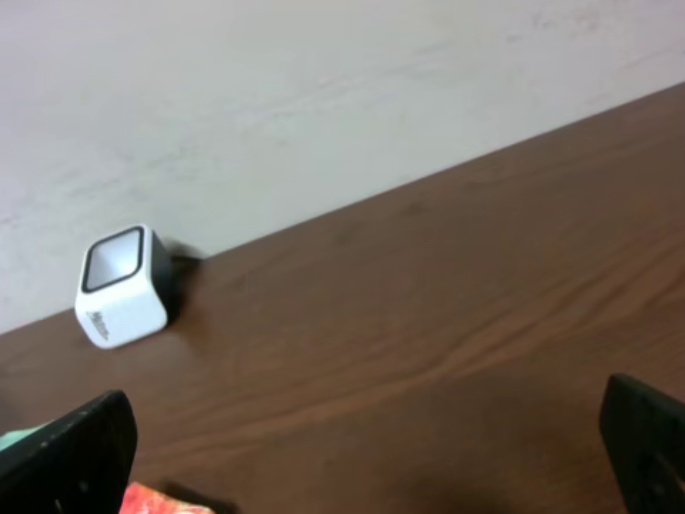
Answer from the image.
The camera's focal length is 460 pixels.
Operator: How far does the point at (16, 24) lie from the point of view of this shot? Use inches. Answer in JSON.
Robot: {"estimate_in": 19.5}
Operator: How far does the point at (116, 437) lie from the point of view of this shot? Use inches. Answer in JSON.
Robot: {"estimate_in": 3.5}
Operator: How far does the point at (204, 286) lie from the point of view of this shot? Use inches. Answer in JSON.
Robot: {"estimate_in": 21.9}
Operator: How far does the point at (233, 37) lie from the point of view of this shot? Use inches. Answer in JSON.
Robot: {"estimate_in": 20.1}
